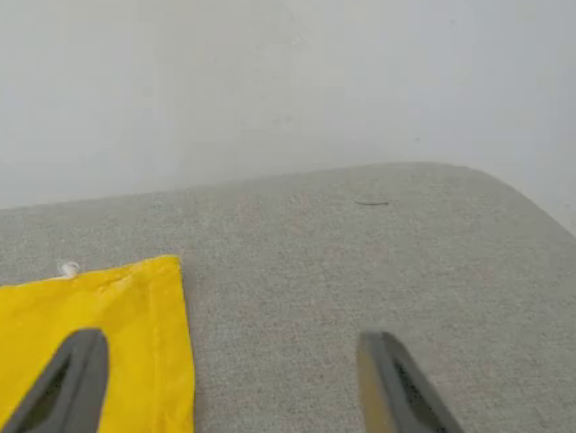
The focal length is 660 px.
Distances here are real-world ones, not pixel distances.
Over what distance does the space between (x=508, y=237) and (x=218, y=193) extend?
18.4cm

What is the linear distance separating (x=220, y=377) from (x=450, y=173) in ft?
0.888

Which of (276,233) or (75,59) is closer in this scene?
(276,233)

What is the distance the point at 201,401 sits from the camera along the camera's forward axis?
264 millimetres

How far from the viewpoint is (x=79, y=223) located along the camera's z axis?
40.1 centimetres

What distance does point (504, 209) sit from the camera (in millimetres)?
432

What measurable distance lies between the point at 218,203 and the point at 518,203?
0.648 ft

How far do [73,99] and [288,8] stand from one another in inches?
7.46

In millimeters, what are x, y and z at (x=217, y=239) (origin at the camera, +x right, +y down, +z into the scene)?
(-42, 14, 382)

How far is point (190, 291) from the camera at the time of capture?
33.2cm

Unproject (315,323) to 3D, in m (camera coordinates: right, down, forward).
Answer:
(0.013, 0.051, 0.312)

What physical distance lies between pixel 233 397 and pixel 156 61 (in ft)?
1.142

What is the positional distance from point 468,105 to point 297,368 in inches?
15.76

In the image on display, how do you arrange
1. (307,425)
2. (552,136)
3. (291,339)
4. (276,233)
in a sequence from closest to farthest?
(307,425)
(291,339)
(276,233)
(552,136)

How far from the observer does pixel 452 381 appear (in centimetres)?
27.9

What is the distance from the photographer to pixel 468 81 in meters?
0.601

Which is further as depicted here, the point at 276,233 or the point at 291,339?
the point at 276,233

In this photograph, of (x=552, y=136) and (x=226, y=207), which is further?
(x=552, y=136)

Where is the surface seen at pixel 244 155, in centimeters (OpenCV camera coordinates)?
(-4.1, -5.4, 59.4)

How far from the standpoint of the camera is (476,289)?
0.342 m

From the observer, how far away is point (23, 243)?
0.378 m

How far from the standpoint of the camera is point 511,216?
1.397 ft

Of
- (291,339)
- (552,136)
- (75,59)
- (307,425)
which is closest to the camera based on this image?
(307,425)
